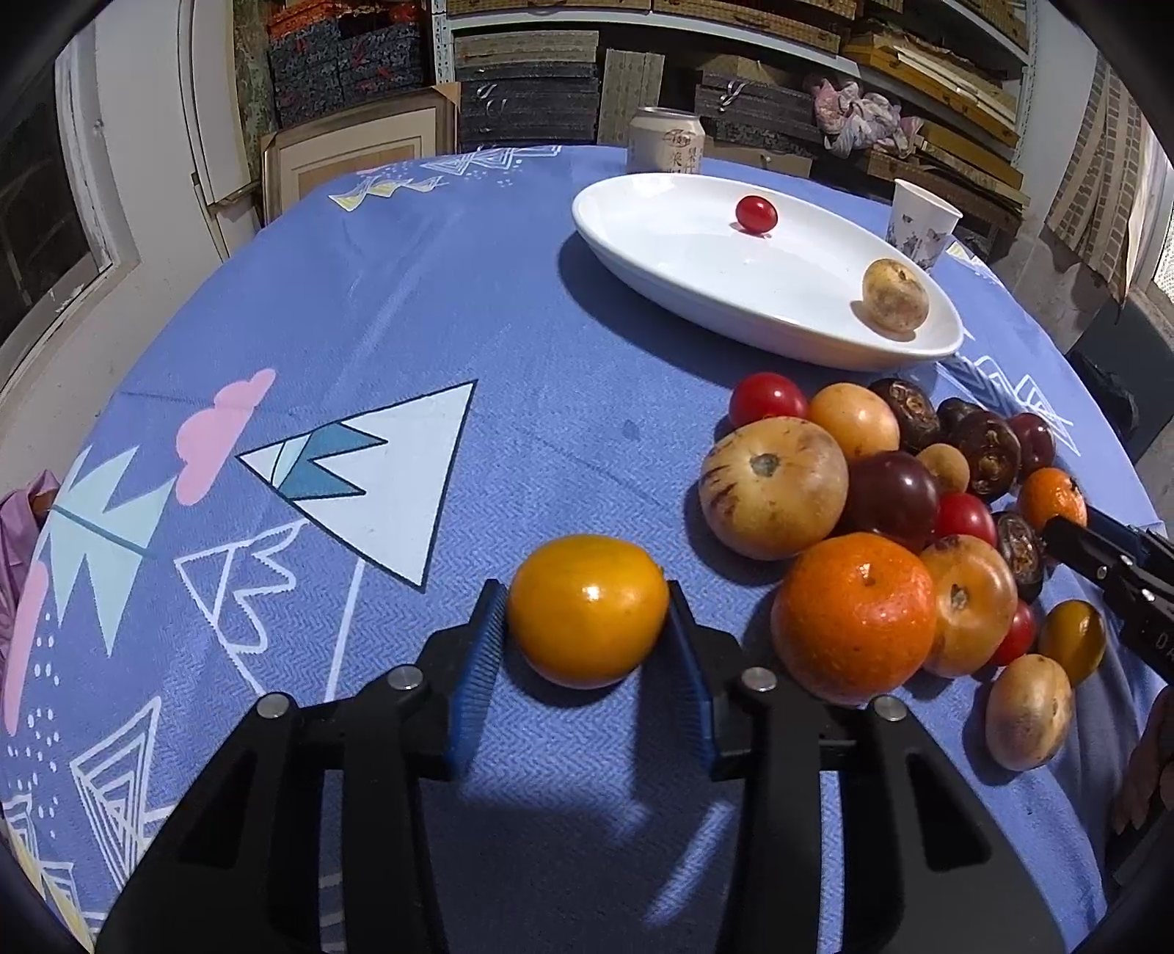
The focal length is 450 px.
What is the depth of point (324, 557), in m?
0.134
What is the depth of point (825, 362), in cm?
17.3
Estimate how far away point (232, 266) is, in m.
0.282
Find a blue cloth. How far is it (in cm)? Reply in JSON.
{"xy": [585, 833], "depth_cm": 8.9}
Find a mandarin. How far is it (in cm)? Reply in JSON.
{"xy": [853, 614], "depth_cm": 8.9}
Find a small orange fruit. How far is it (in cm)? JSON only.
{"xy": [588, 601], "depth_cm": 9.7}
